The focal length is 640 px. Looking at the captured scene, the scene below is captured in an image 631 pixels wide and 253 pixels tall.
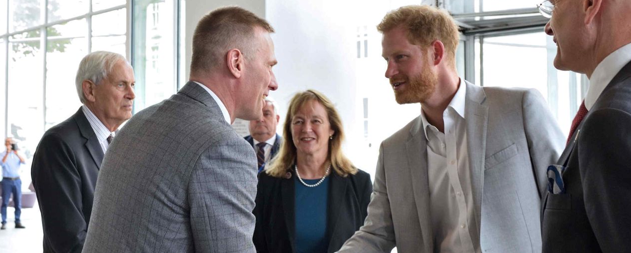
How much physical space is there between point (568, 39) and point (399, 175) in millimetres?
1062

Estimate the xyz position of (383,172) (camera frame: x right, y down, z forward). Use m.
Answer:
(0.25, 0.17, 2.31)

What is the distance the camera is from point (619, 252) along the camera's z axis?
2.97ft

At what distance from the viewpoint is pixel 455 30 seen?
2324 mm

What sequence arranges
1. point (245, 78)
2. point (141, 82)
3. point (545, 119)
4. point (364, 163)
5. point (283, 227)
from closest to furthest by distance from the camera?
1. point (245, 78)
2. point (545, 119)
3. point (283, 227)
4. point (141, 82)
5. point (364, 163)

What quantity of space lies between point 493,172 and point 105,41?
40.1 feet

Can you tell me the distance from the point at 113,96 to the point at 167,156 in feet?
5.21

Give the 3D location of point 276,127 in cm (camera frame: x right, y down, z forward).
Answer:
(-29, 1, 475)

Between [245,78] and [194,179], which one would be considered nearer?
[194,179]

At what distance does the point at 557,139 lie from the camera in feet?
6.64

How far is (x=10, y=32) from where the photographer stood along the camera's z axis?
52.5ft

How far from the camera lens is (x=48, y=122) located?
1469 cm

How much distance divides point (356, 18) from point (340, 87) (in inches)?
27.9

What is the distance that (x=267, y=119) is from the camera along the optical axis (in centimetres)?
431

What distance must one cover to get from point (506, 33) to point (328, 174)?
17.9 ft

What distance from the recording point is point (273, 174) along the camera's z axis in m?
3.36

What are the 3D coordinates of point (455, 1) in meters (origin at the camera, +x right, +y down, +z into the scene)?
(1.56, -1.39, 7.07)

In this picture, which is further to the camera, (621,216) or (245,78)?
(245,78)

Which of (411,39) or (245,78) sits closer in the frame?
(245,78)

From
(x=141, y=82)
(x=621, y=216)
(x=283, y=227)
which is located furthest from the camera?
(x=141, y=82)

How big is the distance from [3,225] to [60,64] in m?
3.82

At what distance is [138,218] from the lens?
4.59 feet

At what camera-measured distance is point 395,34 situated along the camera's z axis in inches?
90.6
